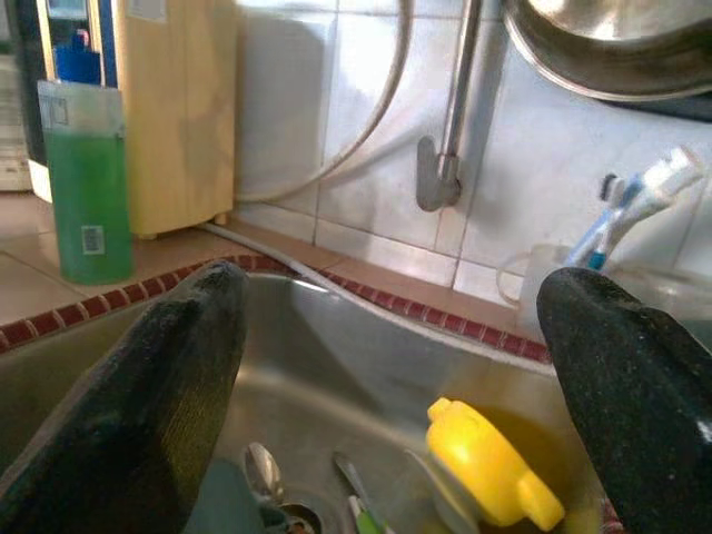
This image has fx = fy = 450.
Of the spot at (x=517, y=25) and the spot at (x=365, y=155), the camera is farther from the spot at (x=365, y=155).
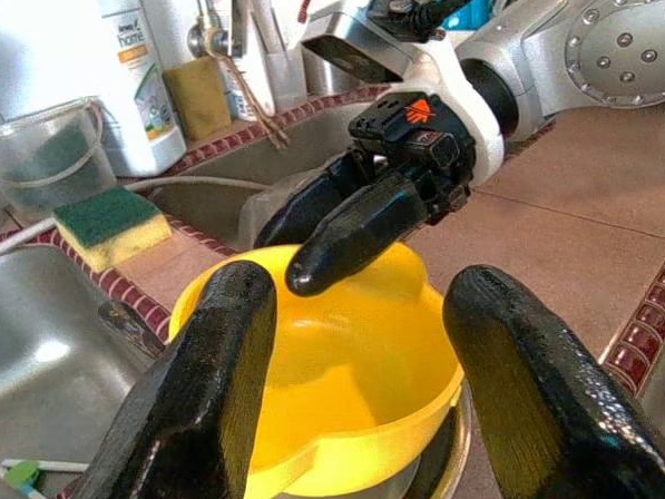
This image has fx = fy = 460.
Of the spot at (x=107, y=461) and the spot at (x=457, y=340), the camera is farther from the spot at (x=457, y=340).
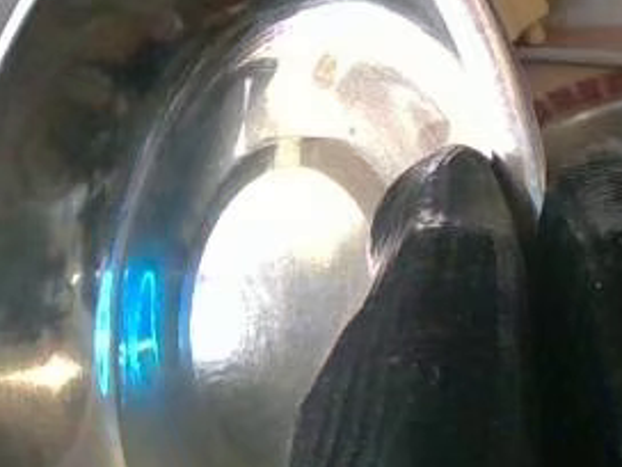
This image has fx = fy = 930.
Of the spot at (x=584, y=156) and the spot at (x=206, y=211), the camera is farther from the spot at (x=206, y=211).
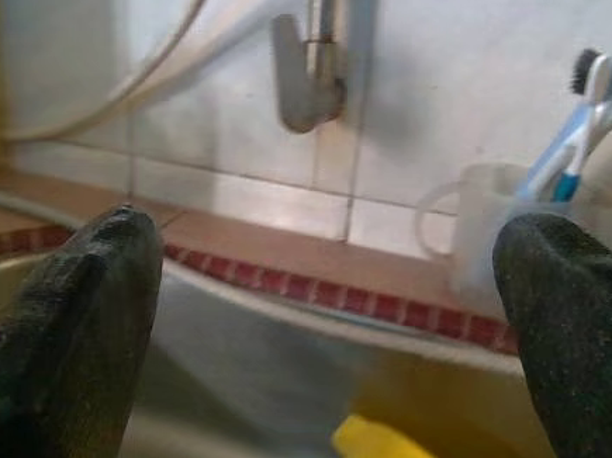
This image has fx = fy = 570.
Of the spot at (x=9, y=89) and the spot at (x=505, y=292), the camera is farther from the spot at (x=9, y=89).
